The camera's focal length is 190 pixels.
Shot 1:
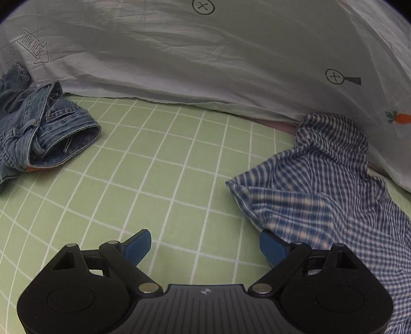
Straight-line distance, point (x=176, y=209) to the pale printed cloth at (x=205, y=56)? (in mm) Approximately 204 millimeters
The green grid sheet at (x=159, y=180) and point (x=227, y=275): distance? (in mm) Approximately 122 millimeters
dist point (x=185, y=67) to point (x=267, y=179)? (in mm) Approximately 192 millimeters
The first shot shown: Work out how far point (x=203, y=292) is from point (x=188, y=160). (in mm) Approximately 182 millimeters
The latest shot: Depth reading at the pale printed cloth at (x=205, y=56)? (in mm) Approximately 218 millimeters
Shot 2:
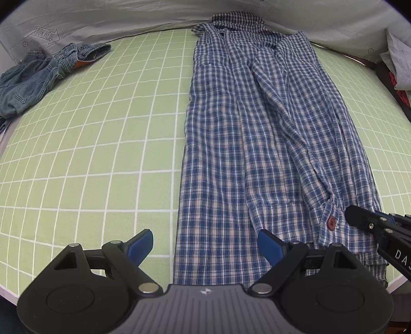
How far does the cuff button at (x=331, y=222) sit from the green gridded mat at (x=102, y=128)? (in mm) Approximately 320 millimeters
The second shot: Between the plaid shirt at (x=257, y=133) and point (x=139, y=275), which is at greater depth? The plaid shirt at (x=257, y=133)
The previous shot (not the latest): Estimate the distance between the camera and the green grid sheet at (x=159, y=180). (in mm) Approximately 207 millimeters
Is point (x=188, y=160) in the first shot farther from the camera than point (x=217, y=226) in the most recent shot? Yep
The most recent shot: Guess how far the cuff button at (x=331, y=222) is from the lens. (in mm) Approximately 172 millimeters
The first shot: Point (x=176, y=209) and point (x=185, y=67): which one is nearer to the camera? Point (x=176, y=209)
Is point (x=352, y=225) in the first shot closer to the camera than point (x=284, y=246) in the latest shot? Nope
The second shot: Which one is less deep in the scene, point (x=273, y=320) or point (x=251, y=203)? Point (x=273, y=320)
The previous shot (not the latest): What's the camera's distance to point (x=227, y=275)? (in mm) Approximately 165 millimeters
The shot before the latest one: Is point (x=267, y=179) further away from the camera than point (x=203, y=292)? Yep
